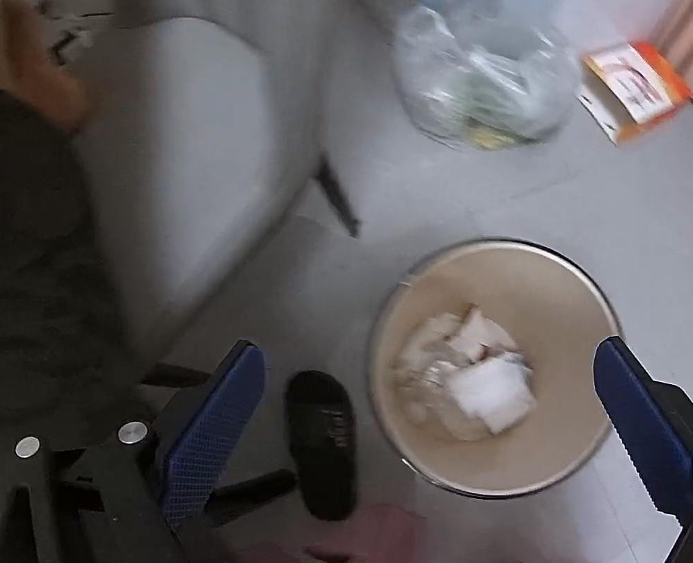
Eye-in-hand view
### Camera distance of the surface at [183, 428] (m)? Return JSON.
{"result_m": 0.079}

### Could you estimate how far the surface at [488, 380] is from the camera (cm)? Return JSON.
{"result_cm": 53.3}

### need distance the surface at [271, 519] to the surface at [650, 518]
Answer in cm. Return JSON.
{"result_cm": 74.4}

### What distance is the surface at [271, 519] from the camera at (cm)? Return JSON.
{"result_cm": 70.8}

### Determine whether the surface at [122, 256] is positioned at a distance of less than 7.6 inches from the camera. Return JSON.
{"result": false}

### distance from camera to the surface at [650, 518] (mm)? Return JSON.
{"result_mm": 613}

